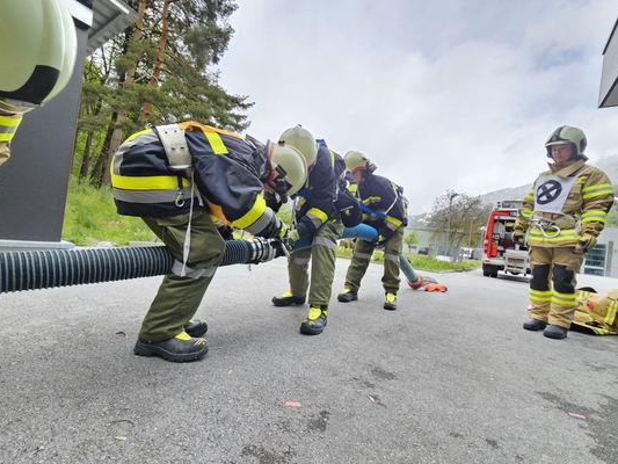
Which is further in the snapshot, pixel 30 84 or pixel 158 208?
pixel 158 208

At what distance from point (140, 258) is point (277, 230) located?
73 cm

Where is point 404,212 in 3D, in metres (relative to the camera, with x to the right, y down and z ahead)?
(1.18, -0.24, 4.29)

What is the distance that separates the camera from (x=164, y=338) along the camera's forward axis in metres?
1.84

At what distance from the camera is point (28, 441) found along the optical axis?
3.58ft

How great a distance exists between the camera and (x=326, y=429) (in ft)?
4.32

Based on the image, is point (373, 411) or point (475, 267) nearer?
point (373, 411)

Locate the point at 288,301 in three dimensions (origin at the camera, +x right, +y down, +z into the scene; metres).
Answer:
(-0.21, 0.69, 3.47)

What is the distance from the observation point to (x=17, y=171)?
420cm

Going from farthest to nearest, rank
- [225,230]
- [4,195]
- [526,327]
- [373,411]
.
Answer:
[4,195] > [526,327] > [225,230] > [373,411]

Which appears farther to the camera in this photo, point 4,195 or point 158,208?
point 4,195

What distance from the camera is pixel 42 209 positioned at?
4371 millimetres

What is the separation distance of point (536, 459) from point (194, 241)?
1722 mm

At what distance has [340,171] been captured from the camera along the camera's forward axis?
3186 millimetres

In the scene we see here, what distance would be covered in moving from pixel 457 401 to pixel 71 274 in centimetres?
185

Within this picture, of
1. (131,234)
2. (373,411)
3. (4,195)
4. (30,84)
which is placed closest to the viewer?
(30,84)

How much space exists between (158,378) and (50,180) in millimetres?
4038

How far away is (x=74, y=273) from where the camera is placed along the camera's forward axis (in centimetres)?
153

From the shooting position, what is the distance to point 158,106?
1272 centimetres

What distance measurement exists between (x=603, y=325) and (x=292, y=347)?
11.5ft

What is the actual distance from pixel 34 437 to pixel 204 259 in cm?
96

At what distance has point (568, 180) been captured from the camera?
11.2 feet

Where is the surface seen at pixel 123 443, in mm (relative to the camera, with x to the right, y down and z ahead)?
(-594, 678, 1125)
